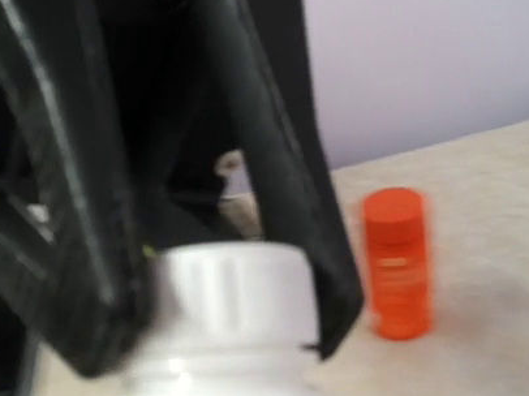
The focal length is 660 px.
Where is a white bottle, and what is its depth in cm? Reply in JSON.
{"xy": [215, 392], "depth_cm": 7.5}
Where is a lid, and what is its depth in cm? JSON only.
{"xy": [392, 210], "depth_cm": 45.9}
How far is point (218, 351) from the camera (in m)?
0.077
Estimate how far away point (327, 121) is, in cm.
80.3
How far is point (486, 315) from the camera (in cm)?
48.8
